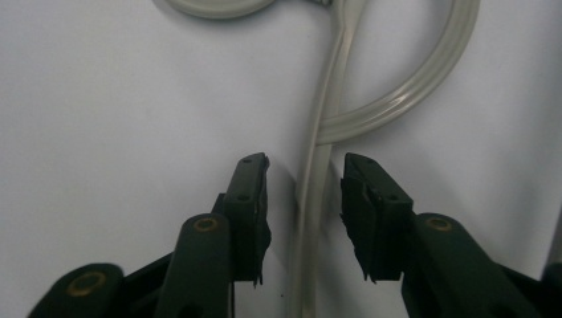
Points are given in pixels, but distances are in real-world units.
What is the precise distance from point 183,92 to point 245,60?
2.9cm

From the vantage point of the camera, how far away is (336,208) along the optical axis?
0.366ft

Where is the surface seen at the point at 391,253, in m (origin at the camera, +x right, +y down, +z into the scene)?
(0.027, 0.023, 0.070)

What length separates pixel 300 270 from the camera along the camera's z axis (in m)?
0.105

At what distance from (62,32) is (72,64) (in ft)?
0.048

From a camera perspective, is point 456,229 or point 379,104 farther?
point 379,104

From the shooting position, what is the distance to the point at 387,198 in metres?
0.068

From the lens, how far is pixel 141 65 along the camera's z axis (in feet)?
0.384

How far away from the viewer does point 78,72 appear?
116 mm

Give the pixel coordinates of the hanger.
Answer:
(312, 199)

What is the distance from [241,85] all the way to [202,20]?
0.109 ft

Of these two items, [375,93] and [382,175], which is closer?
[382,175]

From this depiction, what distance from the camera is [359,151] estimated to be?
115 millimetres

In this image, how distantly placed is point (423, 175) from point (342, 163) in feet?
0.113

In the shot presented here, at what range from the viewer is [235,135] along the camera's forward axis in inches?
4.51

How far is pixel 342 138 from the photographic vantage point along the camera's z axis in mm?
100

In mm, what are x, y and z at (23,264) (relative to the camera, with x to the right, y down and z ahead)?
(-95, 39, 106)
